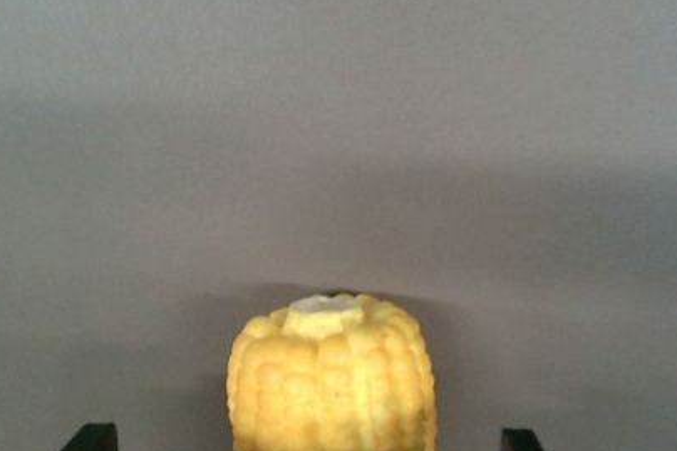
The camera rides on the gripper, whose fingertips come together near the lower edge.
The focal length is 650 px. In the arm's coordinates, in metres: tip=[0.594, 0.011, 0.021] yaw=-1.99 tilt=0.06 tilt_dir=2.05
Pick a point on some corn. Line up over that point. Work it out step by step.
Corn: at (334, 423)
Where the gripper would land: (315, 443)
Error right in the image ≈ 0.006 m
Error up in the image ≈ 0.015 m
Image right, in the arm's axes = (cos(yaw), sin(yaw)) = (cos(-1.99), sin(-1.99)) = (-0.407, -0.913)
Image up, in the arm's axes = (-sin(yaw), cos(yaw)) = (0.913, -0.407)
Move = error right * image right + error up * image up = 0.006 * (-0.407, -0.913) + 0.015 * (0.913, -0.407) = (0.011, -0.012) m
Target = tip + move = (0.594, 0.011) + (0.011, -0.012) = (0.605, -0.001) m
Length of the move = sqrt(0.011^2 + (-0.012)^2) = 0.016 m
Lined up before the move (within 0.02 m)? 0.016 < 0.02, so yes
